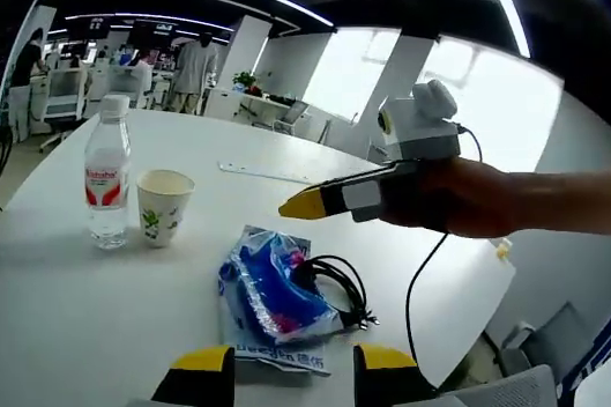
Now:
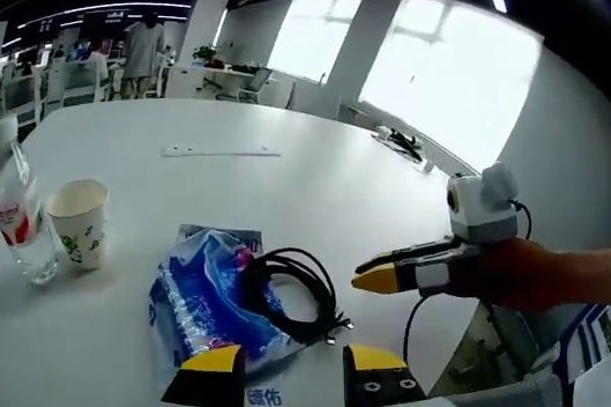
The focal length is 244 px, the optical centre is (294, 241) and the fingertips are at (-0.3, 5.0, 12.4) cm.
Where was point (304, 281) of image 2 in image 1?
[341, 283]
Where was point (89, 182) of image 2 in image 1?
[173, 173]
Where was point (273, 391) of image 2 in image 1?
[317, 358]
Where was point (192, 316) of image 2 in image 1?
[258, 292]
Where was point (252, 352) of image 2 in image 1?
[304, 323]
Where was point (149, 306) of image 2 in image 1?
[218, 281]
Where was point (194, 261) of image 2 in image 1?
[260, 253]
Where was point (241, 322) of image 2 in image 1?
[300, 300]
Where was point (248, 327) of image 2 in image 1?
[305, 304]
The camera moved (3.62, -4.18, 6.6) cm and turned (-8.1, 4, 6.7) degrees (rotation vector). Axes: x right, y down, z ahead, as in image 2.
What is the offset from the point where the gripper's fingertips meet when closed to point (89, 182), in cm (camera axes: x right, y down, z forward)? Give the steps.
Match in image 1: (173, 173)
Lens distortion: too large to triangulate
Estimated depth ~ 18.4 cm
Right of the camera ~ -21.8 cm
Down from the camera ~ -6.3 cm
From the fingertips = (right, down, depth) - fingertips = (-21.8, -6.3, 18.4) - (-0.3, 5.0, 12.4) = (-21.5, -11.3, 6.0) cm
Between the fingers? no
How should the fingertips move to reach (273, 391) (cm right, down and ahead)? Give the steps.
Match in image 1: (317, 358)
Lens distortion: too large to triangulate
Estimated depth ~ 17.5 cm
Right of the camera ~ -1.8 cm
Down from the camera ~ 12.5 cm
From the fingertips = (right, down, depth) - fingertips = (-1.8, 12.5, 17.5) - (-0.3, 5.0, 12.4) = (-1.5, 7.5, 5.1) cm
Between the fingers? no
